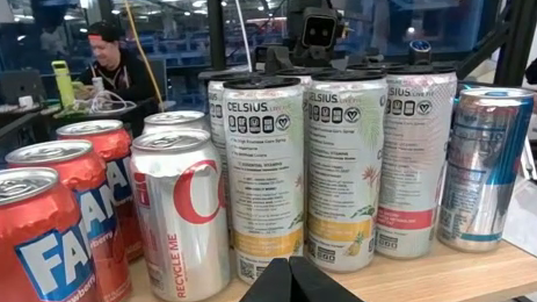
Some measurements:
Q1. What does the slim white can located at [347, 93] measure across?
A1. roughly 5 centimetres

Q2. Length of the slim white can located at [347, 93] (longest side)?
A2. roughly 15 centimetres

